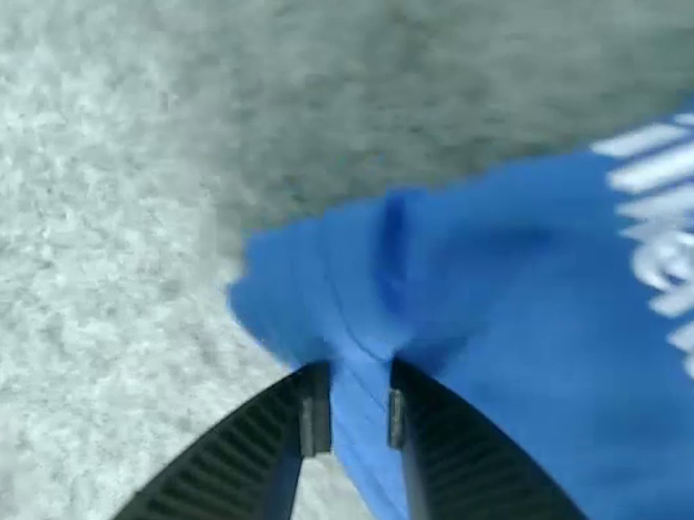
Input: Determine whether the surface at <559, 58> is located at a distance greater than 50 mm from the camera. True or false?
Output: true
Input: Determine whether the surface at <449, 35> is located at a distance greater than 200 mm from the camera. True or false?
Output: false
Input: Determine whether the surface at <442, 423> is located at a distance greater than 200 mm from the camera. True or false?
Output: false
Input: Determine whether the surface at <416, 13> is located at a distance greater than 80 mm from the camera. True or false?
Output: true
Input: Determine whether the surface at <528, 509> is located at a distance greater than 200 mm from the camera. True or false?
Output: false
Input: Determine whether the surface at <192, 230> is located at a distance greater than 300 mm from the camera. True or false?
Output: false
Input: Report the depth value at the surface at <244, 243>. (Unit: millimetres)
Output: 127 mm
